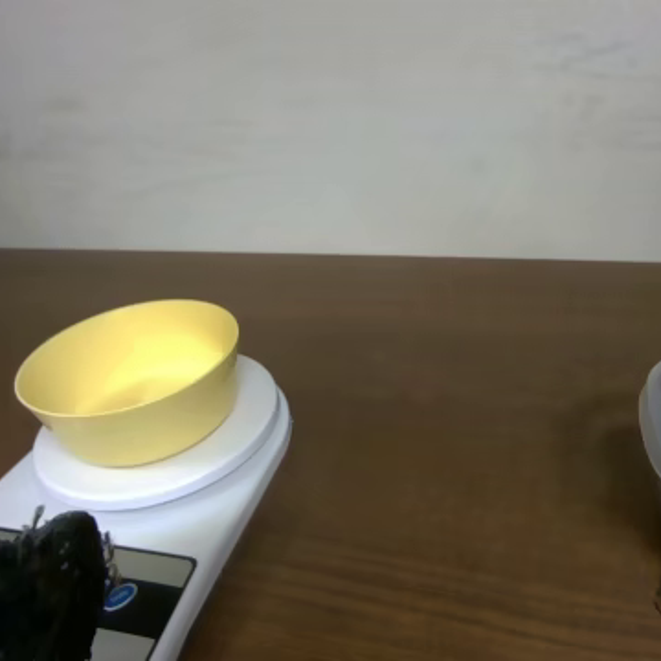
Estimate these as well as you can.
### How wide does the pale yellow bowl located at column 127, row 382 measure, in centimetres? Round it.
Approximately 11 cm.

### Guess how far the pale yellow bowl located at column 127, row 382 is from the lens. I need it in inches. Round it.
Looks like 15 in.

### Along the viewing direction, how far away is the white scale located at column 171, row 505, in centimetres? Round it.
I'd estimate 31 cm.

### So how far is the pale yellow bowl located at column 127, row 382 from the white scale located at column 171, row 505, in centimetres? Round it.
Close to 11 cm.

